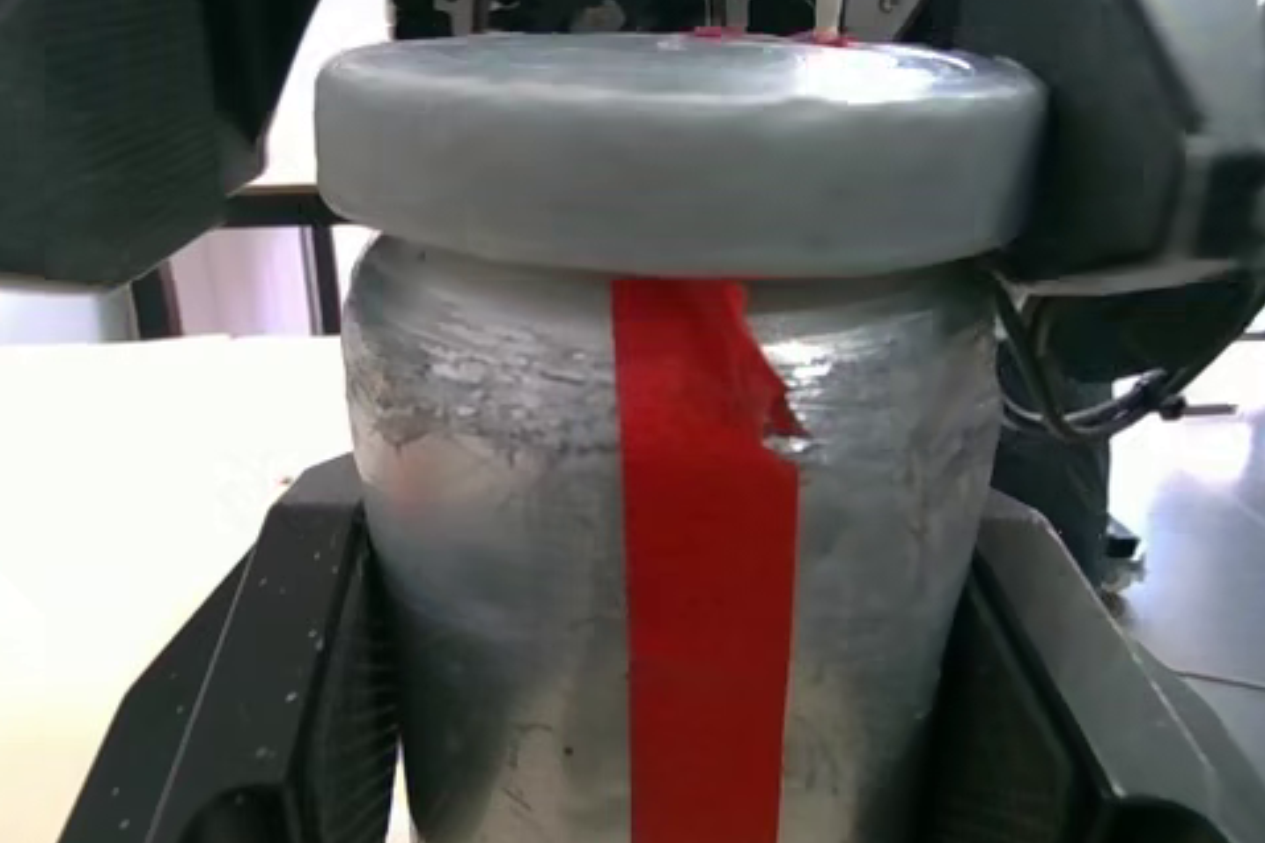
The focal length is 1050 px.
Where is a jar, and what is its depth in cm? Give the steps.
Location: (658, 778)
Opposite edges: (373, 539), (973, 539)
Size in the image = 973 − 373 = 600 px
True size ≈ 4.0 cm
Depth = focal length × true size ÷ size in the image = 1050 × 4.0 ÷ 600 = 7.0 cm
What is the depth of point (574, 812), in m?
0.070
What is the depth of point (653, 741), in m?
0.066
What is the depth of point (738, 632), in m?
0.063
